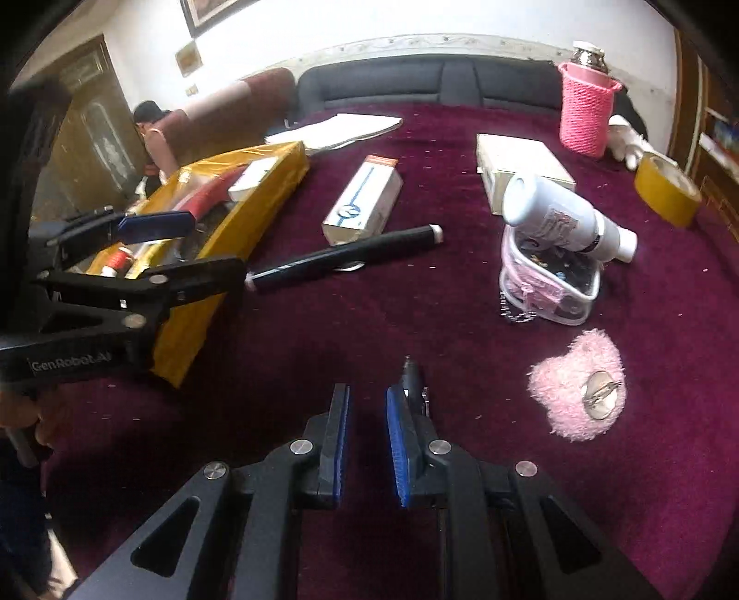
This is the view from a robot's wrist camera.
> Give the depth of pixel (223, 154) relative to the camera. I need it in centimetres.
32.8
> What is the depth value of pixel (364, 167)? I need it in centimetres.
25.0
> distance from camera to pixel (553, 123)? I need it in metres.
0.346
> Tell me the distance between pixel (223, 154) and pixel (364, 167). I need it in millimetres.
241
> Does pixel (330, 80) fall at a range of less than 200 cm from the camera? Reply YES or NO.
YES
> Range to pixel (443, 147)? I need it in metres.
0.311
